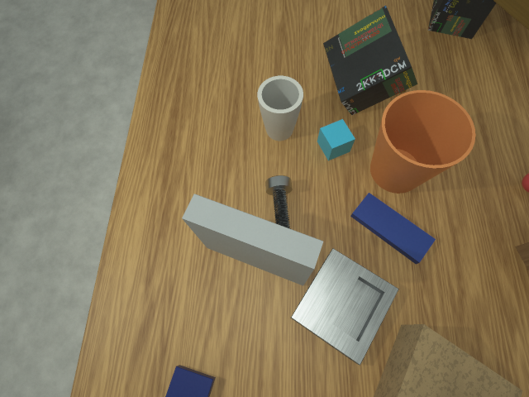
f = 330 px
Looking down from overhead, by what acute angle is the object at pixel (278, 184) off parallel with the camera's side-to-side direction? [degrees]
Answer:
approximately 85°
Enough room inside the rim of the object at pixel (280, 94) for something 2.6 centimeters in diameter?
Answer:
yes
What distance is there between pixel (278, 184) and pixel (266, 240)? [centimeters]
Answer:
approximately 11.5 centimeters
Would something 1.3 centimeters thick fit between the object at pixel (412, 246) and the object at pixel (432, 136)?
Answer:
yes
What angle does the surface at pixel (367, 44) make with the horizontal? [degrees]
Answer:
approximately 32°
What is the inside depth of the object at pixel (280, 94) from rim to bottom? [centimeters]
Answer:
approximately 6.7 centimeters
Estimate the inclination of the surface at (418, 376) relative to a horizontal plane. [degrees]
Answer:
approximately 25°
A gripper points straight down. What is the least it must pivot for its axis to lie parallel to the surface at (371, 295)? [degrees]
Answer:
approximately 90°
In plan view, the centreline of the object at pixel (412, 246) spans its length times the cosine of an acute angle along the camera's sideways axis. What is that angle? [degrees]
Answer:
approximately 40°
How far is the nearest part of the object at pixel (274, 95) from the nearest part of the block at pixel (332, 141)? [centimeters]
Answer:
approximately 2.9 centimeters
